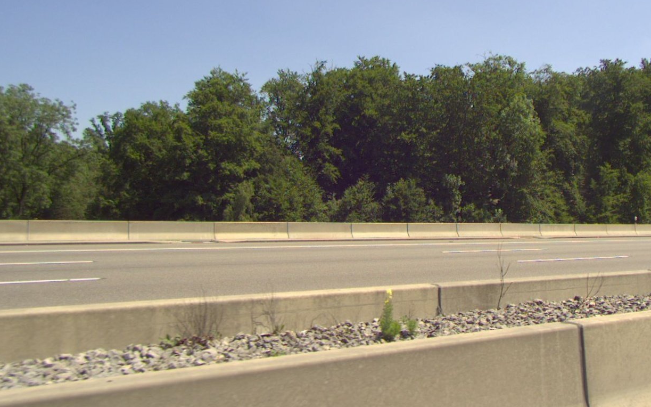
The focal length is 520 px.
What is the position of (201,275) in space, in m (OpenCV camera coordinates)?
(-2.60, 1.45, 11.24)

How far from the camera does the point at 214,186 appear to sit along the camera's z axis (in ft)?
194

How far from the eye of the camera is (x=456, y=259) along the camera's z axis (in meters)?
15.3

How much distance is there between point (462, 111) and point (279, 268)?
6146cm

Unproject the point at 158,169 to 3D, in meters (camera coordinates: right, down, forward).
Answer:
(-20.52, -4.01, 66.42)

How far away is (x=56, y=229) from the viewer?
68.6 ft

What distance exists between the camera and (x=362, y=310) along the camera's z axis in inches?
175

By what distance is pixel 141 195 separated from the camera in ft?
197

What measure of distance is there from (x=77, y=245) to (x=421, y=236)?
15.8 meters

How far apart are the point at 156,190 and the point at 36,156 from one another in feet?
88.7

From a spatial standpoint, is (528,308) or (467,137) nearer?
(528,308)

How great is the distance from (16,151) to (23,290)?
69.3 m

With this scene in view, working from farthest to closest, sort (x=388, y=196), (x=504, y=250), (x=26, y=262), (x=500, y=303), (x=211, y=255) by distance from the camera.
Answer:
(x=388, y=196) > (x=504, y=250) > (x=211, y=255) > (x=26, y=262) > (x=500, y=303)

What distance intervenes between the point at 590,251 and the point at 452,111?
172 feet

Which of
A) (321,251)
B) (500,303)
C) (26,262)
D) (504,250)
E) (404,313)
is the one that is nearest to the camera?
(404,313)

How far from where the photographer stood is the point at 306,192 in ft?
200

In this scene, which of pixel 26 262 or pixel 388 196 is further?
pixel 388 196

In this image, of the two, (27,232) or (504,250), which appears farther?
(27,232)

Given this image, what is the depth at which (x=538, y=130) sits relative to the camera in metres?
66.9

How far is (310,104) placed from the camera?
72.6 m

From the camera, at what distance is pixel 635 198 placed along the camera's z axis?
7592 cm

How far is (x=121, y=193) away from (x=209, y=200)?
10.2m

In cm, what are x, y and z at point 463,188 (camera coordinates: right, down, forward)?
(1790, -182, 6692)
